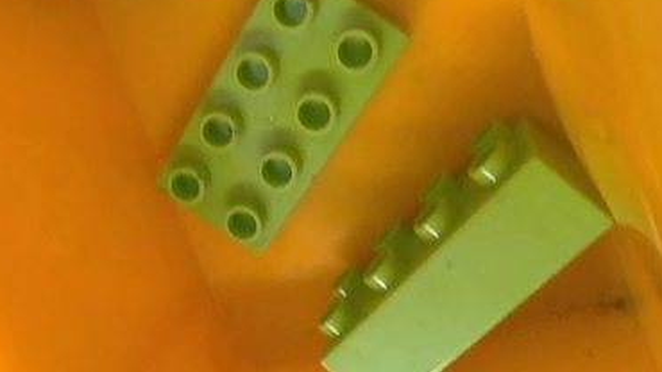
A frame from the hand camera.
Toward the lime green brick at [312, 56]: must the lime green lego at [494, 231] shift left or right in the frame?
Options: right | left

left

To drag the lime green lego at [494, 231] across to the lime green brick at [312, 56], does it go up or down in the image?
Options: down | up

up

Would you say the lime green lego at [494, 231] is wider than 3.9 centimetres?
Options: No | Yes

No

